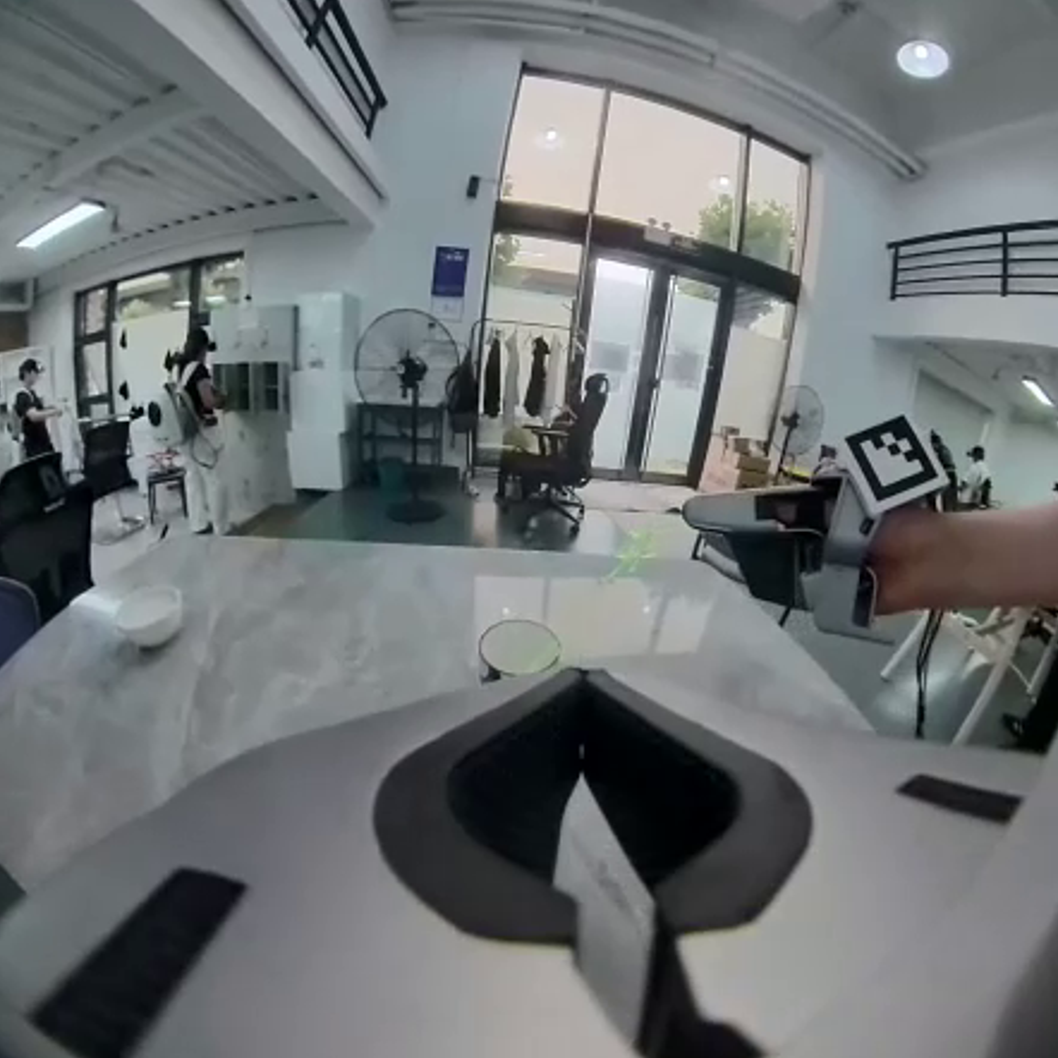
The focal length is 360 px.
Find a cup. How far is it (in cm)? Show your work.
Location: (518, 652)
Opposite edges: (478, 653), (559, 642)
Span in pixels = sqrt((559 - 478)^2 + (653 - 642)^2) = 82 px
True span ≈ 8.0 cm
Depth = focal length * true span / span in pixels = 360 * 8.0 / 82 = 35.1 cm
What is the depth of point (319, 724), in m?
0.289
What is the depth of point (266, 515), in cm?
239.3
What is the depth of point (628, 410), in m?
3.815
